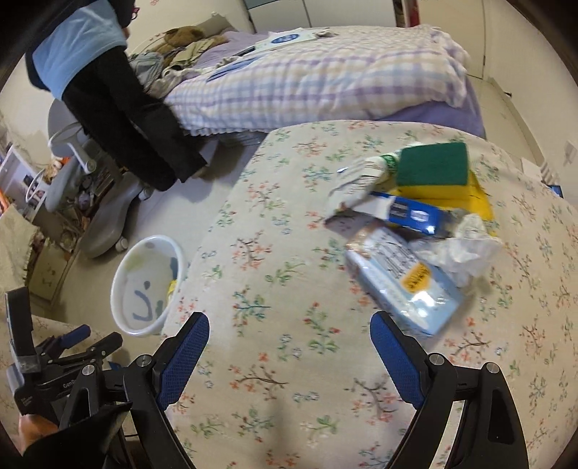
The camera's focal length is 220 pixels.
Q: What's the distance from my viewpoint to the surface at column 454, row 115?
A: 28.7 cm
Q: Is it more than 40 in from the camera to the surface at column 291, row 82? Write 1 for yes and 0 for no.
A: 0
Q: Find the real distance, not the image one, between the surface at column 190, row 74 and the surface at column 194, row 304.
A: 91.9 cm
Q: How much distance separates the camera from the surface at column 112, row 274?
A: 79.1 cm
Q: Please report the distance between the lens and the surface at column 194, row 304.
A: 25.1 cm
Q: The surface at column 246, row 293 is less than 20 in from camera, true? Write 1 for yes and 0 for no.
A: 1
